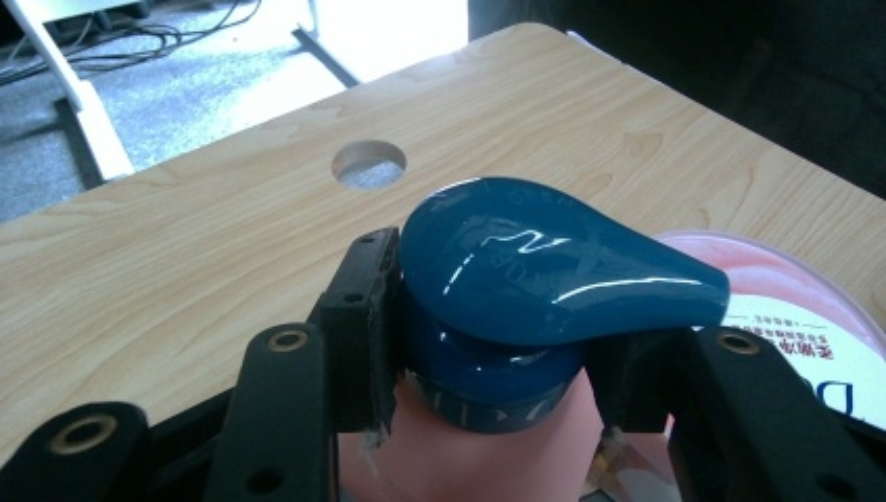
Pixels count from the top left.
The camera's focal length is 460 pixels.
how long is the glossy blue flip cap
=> 0.057 metres
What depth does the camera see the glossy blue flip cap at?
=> 0.077 metres
